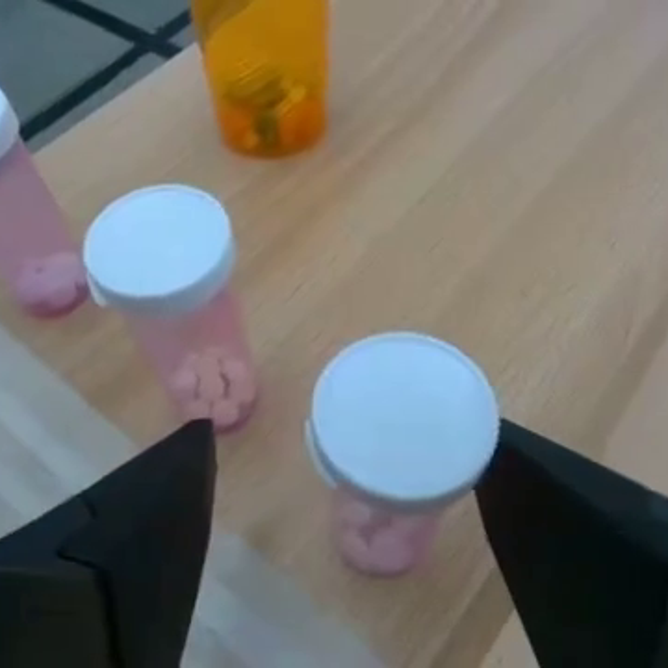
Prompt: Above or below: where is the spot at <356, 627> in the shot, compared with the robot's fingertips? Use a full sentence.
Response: The spot at <356, 627> appears below the robot's fingertips in the shot.

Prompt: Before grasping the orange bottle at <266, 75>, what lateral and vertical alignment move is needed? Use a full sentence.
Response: Relative to where the gripper currently aims, the orange bottle at <266, 75> lies 1.7 centimetres left and 6.9 centimetres up.

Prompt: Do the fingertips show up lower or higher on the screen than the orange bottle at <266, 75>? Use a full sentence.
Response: In the frame, the fingertips appear lower than the orange bottle at <266, 75>.

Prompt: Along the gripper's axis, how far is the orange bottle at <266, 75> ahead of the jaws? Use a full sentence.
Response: The approach-axis offset between the TCP and the orange bottle at <266, 75> is 10.0 centimetres.

